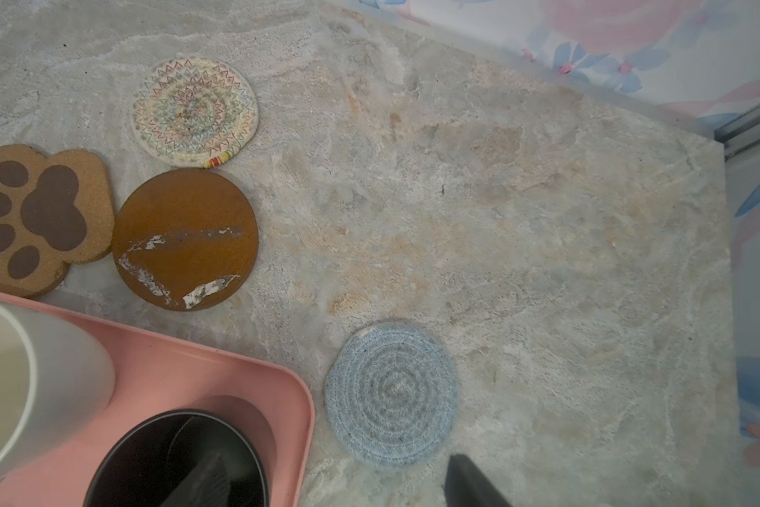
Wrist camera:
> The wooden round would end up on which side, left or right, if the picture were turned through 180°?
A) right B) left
A)
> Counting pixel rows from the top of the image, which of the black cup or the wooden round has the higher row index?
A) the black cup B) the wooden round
A)
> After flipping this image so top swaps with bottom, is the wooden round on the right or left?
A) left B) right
A)
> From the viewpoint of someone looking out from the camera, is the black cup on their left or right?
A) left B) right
A)
